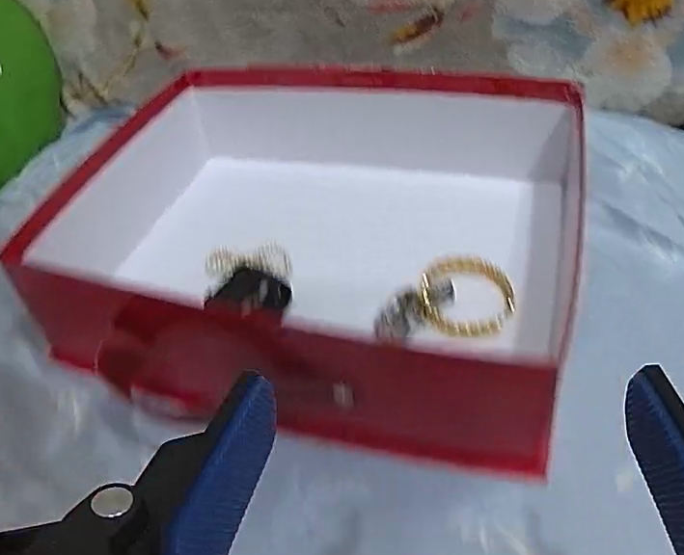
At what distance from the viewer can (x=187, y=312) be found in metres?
0.28

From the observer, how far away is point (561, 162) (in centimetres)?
41.9

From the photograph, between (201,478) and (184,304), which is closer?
(201,478)

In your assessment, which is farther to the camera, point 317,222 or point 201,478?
point 317,222

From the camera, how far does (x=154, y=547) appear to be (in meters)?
0.07

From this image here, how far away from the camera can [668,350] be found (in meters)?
0.32

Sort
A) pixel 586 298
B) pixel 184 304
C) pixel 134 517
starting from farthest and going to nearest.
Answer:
pixel 586 298 > pixel 184 304 > pixel 134 517

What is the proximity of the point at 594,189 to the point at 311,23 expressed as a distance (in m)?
0.29

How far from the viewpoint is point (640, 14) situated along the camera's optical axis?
0.41 m

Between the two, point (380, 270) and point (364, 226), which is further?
point (364, 226)

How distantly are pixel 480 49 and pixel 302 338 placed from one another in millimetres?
355

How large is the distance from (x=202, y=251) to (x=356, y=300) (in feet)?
0.43

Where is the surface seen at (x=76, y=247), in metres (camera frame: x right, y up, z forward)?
(-0.188, 0.018, 0.392)

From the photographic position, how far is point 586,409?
30.3cm

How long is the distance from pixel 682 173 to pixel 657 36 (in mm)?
124

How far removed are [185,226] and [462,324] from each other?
0.778 feet

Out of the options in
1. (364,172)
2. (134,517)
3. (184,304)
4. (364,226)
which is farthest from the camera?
(364,172)

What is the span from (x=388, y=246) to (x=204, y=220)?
15.5 centimetres

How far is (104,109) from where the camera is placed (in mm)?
660

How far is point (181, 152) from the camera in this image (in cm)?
49.3

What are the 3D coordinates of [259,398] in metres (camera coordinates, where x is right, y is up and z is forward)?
(-0.016, -0.022, 0.110)

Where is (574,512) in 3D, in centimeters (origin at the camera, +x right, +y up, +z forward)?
(10.7, -11.6, 25.8)

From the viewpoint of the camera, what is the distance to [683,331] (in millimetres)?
333
